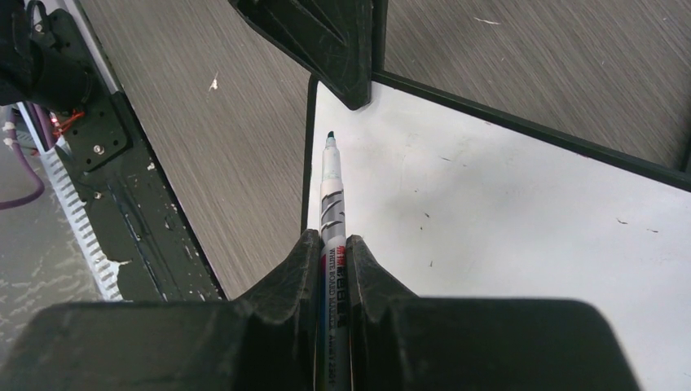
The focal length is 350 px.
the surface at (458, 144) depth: 18.8cm
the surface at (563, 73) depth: 33.0cm
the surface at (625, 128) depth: 31.8cm
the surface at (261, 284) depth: 9.1cm
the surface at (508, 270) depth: 22.8cm
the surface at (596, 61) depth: 32.6cm
